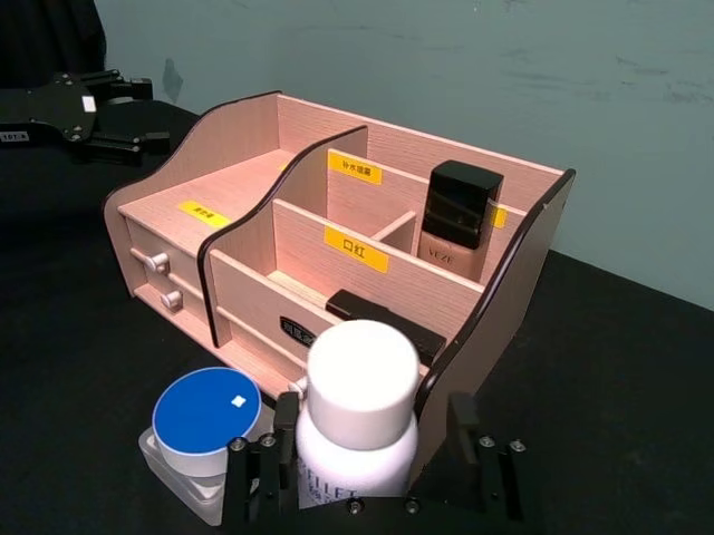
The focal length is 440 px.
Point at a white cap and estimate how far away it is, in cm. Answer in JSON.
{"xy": [363, 365], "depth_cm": 14.9}
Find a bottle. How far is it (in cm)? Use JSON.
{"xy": [358, 435], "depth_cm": 13.5}
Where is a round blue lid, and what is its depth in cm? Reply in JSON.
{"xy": [209, 407], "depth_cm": 22.5}
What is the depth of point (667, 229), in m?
0.402
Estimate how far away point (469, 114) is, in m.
0.475
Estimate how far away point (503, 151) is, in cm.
46.9
